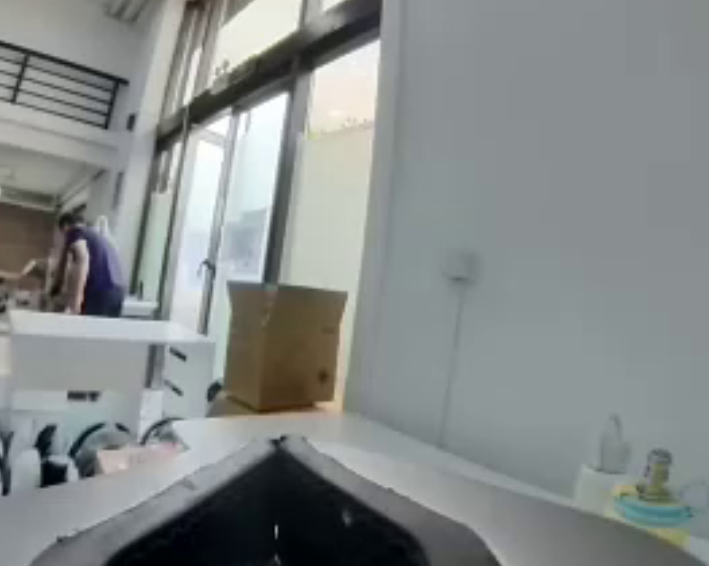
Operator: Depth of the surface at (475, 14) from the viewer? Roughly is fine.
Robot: I'd say 1.19 m.
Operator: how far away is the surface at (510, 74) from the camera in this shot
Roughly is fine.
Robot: I'd say 1.10 m.
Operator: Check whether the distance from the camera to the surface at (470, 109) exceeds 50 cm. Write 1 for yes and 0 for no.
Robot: 1
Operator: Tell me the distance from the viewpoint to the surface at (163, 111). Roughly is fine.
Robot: That's 4.16 m.
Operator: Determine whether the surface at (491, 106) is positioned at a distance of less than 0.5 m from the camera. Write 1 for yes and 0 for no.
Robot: 0
